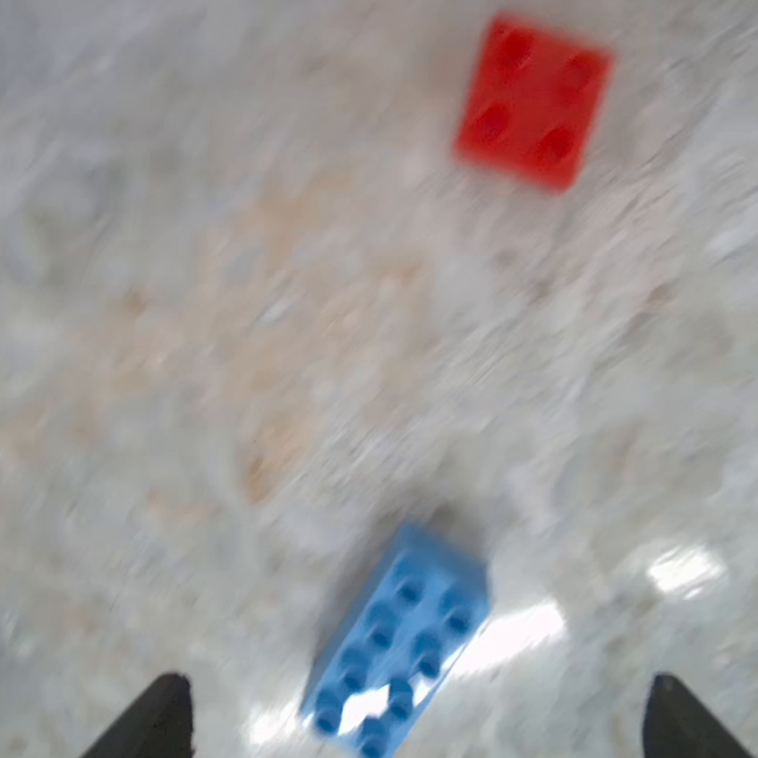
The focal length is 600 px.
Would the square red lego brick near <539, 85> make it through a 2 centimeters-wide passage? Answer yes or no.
no
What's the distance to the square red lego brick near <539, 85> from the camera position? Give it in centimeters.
~15.2 centimeters
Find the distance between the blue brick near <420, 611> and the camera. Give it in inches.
~7.0 inches
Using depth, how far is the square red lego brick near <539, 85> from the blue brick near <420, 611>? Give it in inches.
~5.5 inches
